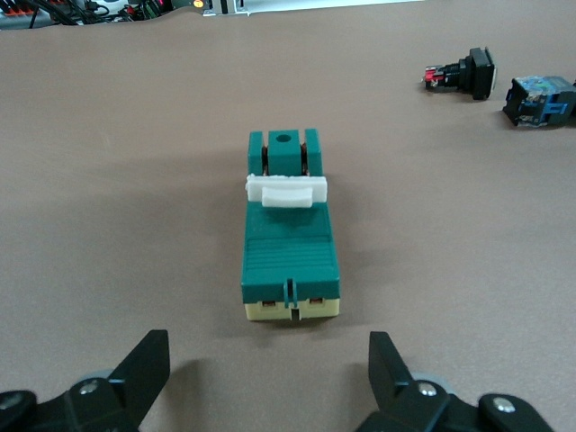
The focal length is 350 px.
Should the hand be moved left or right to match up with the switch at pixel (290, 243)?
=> right
